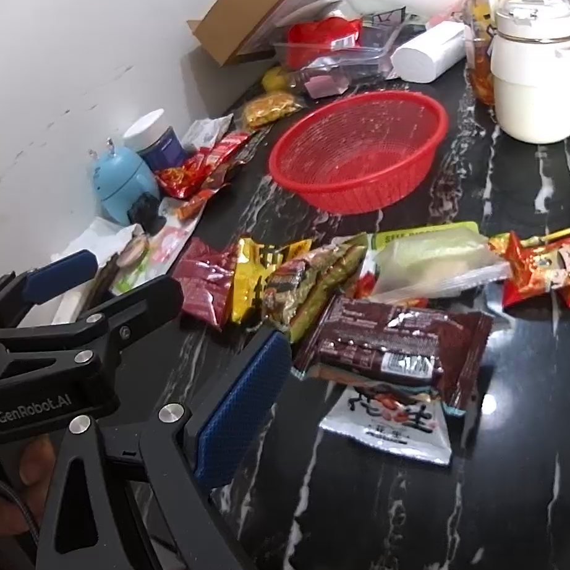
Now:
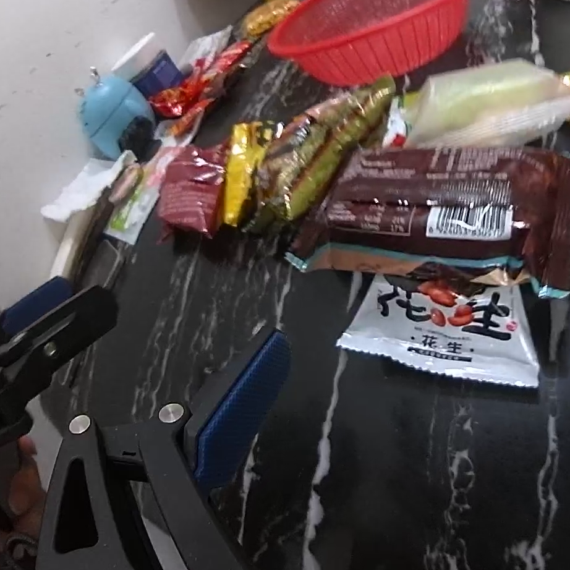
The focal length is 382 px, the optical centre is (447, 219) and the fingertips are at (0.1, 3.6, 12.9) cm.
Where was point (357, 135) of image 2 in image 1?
[339, 278]
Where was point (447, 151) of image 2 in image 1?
[400, 309]
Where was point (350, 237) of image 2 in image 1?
[333, 363]
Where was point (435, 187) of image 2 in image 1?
[389, 337]
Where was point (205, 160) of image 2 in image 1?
[215, 264]
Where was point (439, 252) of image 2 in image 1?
[388, 380]
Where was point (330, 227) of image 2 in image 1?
[320, 355]
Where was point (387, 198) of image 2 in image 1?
[358, 341]
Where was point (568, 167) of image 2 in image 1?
[482, 325]
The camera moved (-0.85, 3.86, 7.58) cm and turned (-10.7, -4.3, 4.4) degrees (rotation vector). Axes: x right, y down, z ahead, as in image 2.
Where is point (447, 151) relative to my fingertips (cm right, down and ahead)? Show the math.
Same point in image 1: (400, 309)
Lens distortion: small
Corrected for the turn = (400, 309) rotated by (10.7, 4.3, -4.4) degrees = (434, 238)
Shift in y = 238 - 151 = 87 px
Pixels from centre = 238 - 219 = 19 px
Depth = (focal length × move down - pixels from centre × move ahead) / shift = (382 × 3.86 - 19 × 7.58) / 87 = (1474.52 - 144.02) / 87 = 1330.5 / 87 = 15.3 cm
Right of the camera = (x - centre x) × depth / focal length = (447 - 447) × 15.3 / 382 = 0.0 cm
Down from the camera = (y - centre y) × depth / focal length = (151 - 219) × 15.3 / 382 = -2.7 cm
Offset = (right, down, depth) - fingertips = (0.0, -2.7, 15.3) - (0.1, 3.6, 12.9) = (-0.1, -6.3, 2.4) cm
Between the fingers? no
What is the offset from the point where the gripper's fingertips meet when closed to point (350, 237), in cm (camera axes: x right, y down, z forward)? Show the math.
Same point in image 1: (333, 363)
Lens distortion: too large to triangulate
Depth ≈ 13.0 cm
Right of the camera = (x - centre x) × depth / focal length = (350 - 447) × 13.0 / 382 = -3.3 cm
Down from the camera = (y - centre y) × depth / focal length = (237 - 219) × 13.0 / 382 = 0.6 cm
Offset = (right, down, depth) - fingertips = (-3.3, 0.6, 13.0) - (0.1, 3.6, 12.9) = (-3.4, -3.0, 0.1) cm
Between the fingers? no
